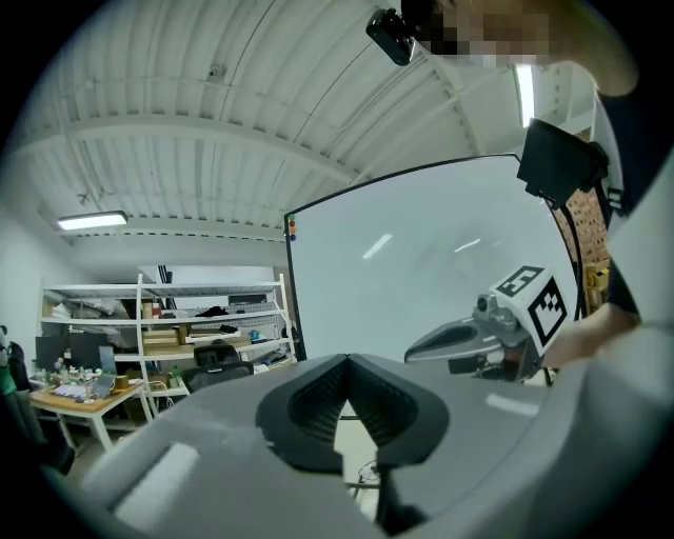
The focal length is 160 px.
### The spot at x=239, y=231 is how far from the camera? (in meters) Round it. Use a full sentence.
Relative to the camera, the spot at x=239, y=231 sits at a depth of 2.20 meters.

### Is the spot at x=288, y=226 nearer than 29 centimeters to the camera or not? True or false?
False.

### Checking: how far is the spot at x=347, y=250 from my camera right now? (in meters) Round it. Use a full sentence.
In camera coordinates, the spot at x=347, y=250 has a depth of 0.58 meters.

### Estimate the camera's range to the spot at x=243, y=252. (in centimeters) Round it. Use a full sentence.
The spot at x=243, y=252 lies at roughly 259 centimeters from the camera.

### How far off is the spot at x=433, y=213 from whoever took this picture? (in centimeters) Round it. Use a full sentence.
From where the picture was taken, the spot at x=433, y=213 is about 50 centimeters away.

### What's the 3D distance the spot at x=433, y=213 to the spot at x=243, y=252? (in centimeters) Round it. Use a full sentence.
The estimated distance from the spot at x=243, y=252 to the spot at x=433, y=213 is 296 centimeters.

